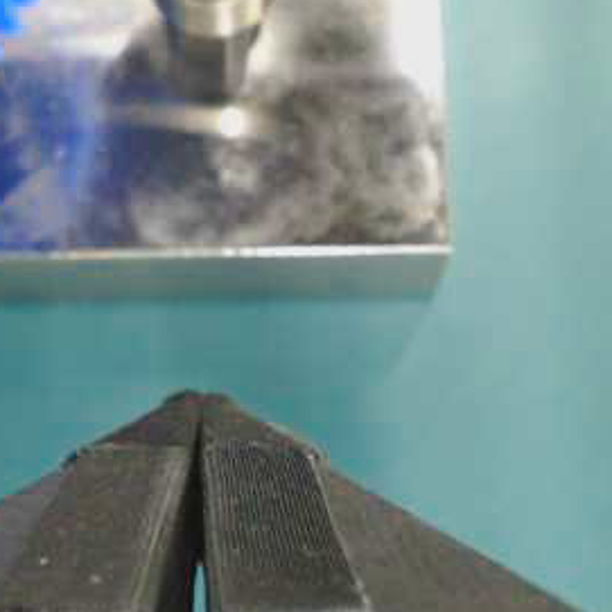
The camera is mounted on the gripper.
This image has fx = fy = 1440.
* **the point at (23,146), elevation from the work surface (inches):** 0.9
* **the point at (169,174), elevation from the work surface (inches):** 0.9
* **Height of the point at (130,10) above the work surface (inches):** 0.9
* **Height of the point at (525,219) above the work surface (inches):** 0.0
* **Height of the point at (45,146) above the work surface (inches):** 0.9
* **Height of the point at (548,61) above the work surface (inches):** 0.0
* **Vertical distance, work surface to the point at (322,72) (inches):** 0.9
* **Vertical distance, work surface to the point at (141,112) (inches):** 0.9
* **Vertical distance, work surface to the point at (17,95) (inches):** 0.9
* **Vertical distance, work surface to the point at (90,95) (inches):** 0.9
